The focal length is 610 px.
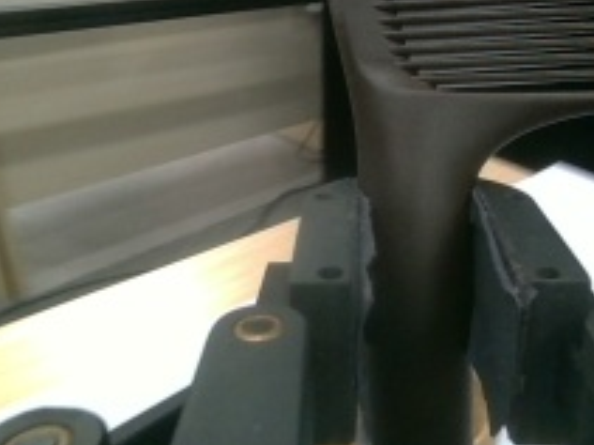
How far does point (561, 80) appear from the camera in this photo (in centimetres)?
9.2

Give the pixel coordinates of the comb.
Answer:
[463, 26]

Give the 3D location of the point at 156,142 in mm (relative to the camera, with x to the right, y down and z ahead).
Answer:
(-346, -201, 1545)

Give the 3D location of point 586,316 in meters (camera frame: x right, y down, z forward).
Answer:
(0.037, 0.012, 0.075)

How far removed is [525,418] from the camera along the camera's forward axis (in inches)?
3.11

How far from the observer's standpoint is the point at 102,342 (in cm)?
40.5

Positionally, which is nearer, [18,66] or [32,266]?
[18,66]

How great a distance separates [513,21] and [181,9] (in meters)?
1.043

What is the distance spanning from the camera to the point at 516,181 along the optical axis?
1.919 feet

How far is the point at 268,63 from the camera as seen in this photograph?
164.1cm

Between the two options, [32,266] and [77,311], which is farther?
[32,266]

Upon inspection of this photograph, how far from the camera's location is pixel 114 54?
4.547ft

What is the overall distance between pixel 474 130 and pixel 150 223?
172.6 centimetres

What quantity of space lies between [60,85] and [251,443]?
1.422 m

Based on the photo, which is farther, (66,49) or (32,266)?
(32,266)

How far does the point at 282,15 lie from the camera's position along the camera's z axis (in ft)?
5.253

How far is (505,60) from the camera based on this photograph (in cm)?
9.2

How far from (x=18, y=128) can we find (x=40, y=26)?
1.531ft
